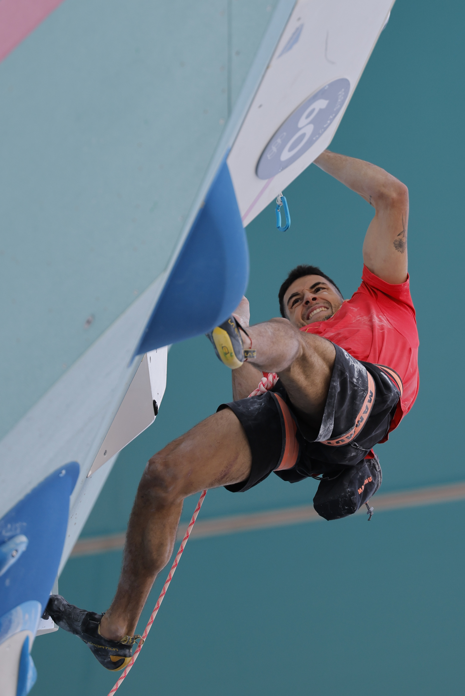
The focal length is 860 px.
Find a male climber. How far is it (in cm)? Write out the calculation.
Position in the image: (290, 415)
Edges: (92, 648), (405, 188)
Size in pixels = sqrt((405 - 92)^2 + (648 - 188)^2) = 556 px
Real size: about 149.1 cm
Depth = focal length * real size / size in pixels = 860 * 149.1 / 556 = 230.6 cm
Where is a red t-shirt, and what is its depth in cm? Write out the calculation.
Position in the image: (379, 332)
Edges: (363, 266), (415, 399)
Size in pixels = sqrt((415 - 363)^2 + (399 - 266)^2) = 143 px
Real size: about 42.1 cm
Depth = focal length * real size / size in pixels = 860 * 42.1 / 143 = 253.2 cm
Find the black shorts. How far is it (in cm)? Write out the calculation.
Position in the image: (338, 429)
Edges: (226, 486), (402, 385)
Size in pixels = sqrt((402 - 226)^2 + (486 - 385)^2) = 203 px
Real size: about 54.3 cm
Depth = focal length * real size / size in pixels = 860 * 54.3 / 203 = 230.0 cm
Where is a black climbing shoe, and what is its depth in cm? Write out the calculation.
Position in the image: (91, 633)
Edges: (49, 600), (128, 661)
Size in pixels = sqrt((128 - 49)^2 + (661 - 600)^2) = 100 px
Real size: about 26.2 cm
Depth = focal length * real size / size in pixels = 860 * 26.2 / 100 = 225.3 cm
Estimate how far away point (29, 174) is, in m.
1.441
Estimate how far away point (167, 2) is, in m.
1.439
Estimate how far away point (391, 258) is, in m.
2.614
